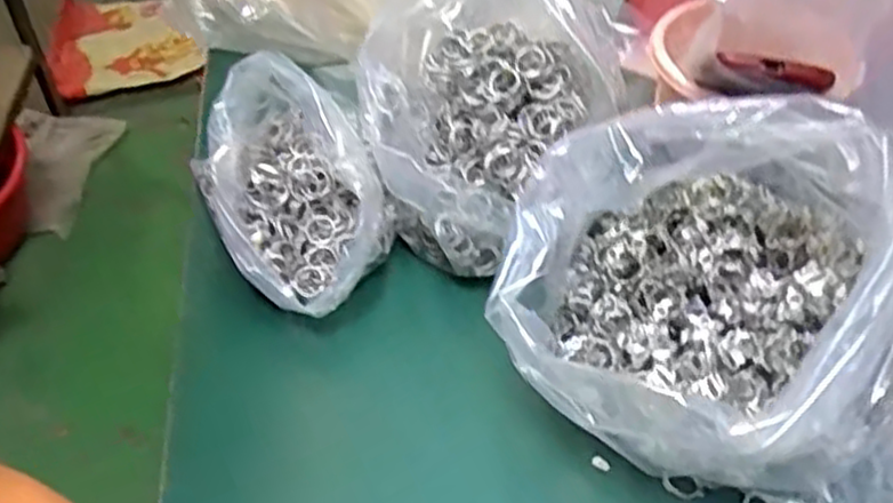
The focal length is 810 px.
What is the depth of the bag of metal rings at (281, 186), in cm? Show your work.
Opposite edges: (235, 63), (339, 306)
Real size: about 18.0 cm
Size in pixels = sqrt((339 - 235)^2 + (306 - 63)^2) = 264 px
Depth = focal length * real size / size in pixels = 810 * 18.0 / 264 = 55.2 cm
